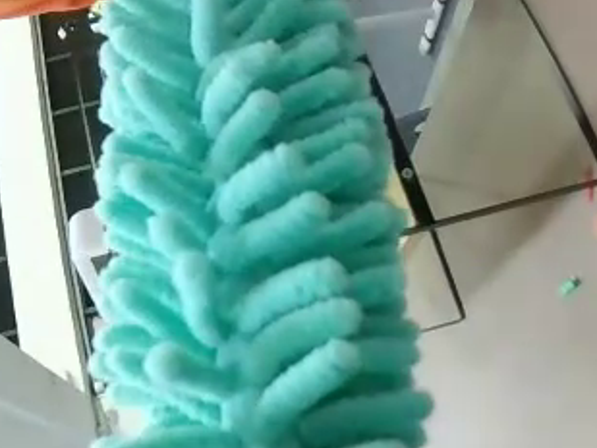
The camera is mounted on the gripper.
* **viewer distance to the surface at (170, 186):** 4.5 inches
* **the surface at (64, 190)-the surface at (126, 308) closer to camera:** the surface at (126, 308)
* **lens-to-surface at (155, 43) distance:** 5.0 inches
* **real distance the surface at (155, 43) to the surface at (126, 308):** 2.0 inches
